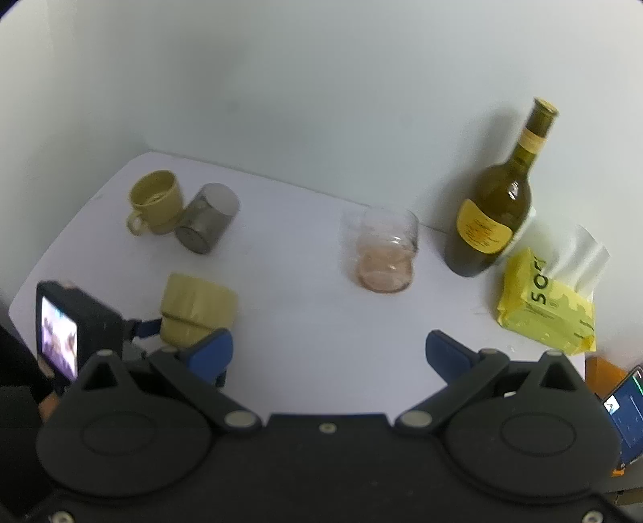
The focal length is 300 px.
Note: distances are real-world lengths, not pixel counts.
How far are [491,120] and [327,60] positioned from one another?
8.32 inches

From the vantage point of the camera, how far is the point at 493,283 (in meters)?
0.407

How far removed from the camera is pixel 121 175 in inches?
20.26

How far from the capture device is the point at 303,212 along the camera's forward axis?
46.3 centimetres

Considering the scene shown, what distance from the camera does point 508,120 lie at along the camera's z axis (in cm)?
27.9

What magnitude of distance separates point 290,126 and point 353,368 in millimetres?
337

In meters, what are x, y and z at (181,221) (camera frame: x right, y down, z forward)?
(-0.202, -0.066, 0.369)

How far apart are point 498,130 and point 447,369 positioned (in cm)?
32.7

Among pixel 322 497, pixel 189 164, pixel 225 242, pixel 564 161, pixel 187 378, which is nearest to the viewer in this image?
pixel 322 497

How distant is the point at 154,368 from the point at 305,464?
0.056 meters

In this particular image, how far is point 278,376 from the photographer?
0.311m

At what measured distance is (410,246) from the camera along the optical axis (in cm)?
35.4

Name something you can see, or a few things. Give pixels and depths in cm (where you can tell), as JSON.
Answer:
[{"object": "white table", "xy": [322, 342], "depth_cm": 33.8}, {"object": "phone", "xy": [627, 419]}, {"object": "yellow tissue pack", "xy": [547, 310], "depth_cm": 30.1}, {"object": "olive bottle", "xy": [494, 213], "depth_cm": 30.5}, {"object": "clear pinkish glass", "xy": [384, 254]}]

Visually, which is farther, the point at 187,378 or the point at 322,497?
the point at 187,378

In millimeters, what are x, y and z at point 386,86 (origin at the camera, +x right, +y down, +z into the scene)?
(69, -220, 307)

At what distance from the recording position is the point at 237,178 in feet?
1.664

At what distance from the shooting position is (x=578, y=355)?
334 millimetres

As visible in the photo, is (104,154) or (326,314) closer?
(326,314)
